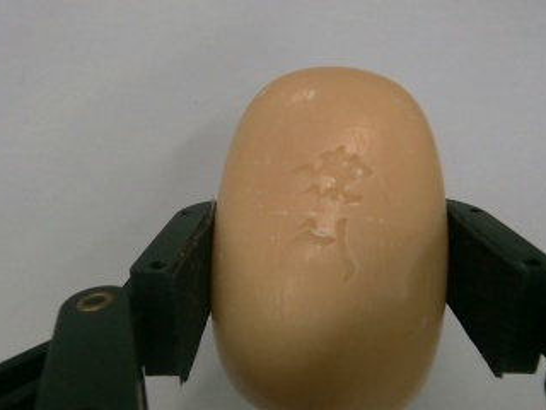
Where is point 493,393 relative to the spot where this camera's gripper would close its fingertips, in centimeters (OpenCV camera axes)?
(6.2, 5.7, 1.0)

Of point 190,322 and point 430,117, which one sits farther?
point 430,117

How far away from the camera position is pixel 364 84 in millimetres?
87

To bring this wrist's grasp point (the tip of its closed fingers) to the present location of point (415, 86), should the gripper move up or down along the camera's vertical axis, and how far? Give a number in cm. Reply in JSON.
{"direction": "up", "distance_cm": 6.2}

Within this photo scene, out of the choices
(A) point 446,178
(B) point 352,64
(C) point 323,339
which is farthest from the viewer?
(B) point 352,64

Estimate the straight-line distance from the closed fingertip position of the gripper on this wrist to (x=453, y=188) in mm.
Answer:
72

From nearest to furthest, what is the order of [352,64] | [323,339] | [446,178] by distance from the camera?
1. [323,339]
2. [446,178]
3. [352,64]

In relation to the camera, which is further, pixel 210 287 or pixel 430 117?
pixel 430 117

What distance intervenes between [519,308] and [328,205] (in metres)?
0.04

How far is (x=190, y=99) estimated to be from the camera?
0.17 meters

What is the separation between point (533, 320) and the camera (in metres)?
0.07

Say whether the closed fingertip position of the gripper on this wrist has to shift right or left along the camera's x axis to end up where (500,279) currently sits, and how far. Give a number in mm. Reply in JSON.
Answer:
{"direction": "right", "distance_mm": 30}

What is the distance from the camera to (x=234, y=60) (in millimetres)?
175

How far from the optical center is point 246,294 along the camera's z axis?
76 mm

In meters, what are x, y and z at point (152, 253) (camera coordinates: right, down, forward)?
(-0.023, 0.010, 0.073)

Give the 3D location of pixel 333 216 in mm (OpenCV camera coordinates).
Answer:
(12, 2, 75)

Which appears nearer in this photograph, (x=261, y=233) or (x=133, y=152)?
(x=261, y=233)

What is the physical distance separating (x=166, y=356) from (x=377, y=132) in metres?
0.06

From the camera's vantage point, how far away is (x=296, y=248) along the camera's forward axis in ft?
0.24

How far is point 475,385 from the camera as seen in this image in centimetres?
12.4

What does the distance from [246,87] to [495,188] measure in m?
0.12

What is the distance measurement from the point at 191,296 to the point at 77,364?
0.085ft

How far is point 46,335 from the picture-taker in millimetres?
134

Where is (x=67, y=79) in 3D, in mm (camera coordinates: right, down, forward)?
(-94, -58, 173)

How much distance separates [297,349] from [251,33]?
0.16m

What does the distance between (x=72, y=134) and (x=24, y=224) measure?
0.139ft

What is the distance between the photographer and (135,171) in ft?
0.51
